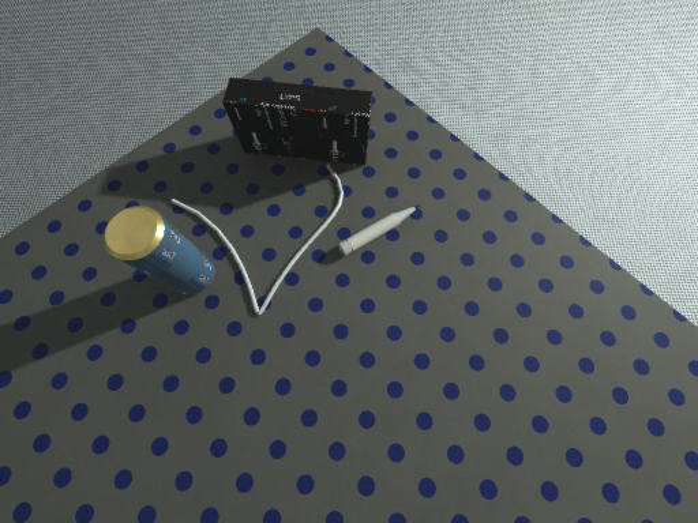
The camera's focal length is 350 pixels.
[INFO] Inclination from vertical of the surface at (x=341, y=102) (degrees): 90
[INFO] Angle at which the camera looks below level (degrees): 71
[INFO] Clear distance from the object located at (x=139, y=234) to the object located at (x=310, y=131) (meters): 0.159
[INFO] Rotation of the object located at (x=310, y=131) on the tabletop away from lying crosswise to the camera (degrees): 7
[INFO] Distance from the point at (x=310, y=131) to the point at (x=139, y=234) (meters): 0.232
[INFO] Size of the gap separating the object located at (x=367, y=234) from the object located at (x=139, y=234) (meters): 0.156
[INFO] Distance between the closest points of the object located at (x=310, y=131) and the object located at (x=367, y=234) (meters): 0.086
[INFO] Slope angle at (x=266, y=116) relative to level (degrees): 90
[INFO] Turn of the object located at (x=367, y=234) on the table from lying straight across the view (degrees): 32
